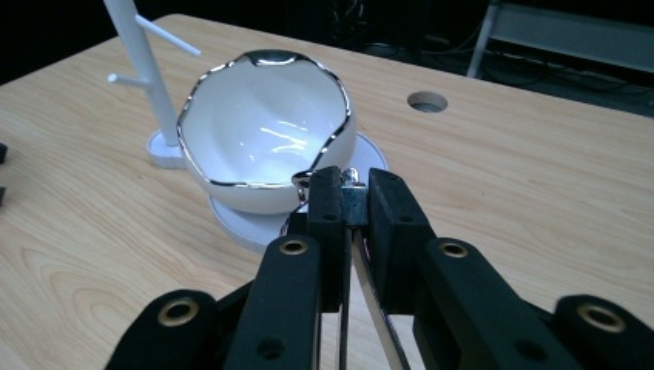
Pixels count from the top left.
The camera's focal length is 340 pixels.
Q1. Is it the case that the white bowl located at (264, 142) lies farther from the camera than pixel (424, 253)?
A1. yep

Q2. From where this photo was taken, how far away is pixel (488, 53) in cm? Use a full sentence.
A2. Pixel (488, 53) appears at a camera distance of 184.8 centimetres.

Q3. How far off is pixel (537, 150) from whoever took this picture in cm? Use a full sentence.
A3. Judging by eye, pixel (537, 150) is 34.8 centimetres from the camera.

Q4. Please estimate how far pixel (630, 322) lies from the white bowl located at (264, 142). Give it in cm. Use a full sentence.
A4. A string stretched from pixel (630, 322) to the white bowl located at (264, 142) would measure 28.5 centimetres.

